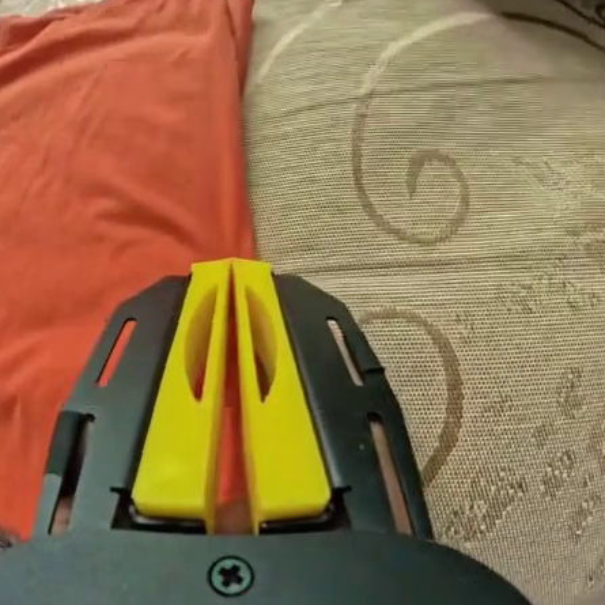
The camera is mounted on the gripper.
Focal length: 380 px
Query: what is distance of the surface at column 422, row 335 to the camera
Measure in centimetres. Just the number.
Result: 20.1
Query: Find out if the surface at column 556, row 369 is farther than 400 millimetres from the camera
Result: No
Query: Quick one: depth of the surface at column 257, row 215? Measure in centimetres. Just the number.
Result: 22.7
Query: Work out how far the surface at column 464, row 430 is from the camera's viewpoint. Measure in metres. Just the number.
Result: 0.188
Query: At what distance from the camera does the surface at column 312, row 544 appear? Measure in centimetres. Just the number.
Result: 5.3
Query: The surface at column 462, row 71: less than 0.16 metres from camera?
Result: No
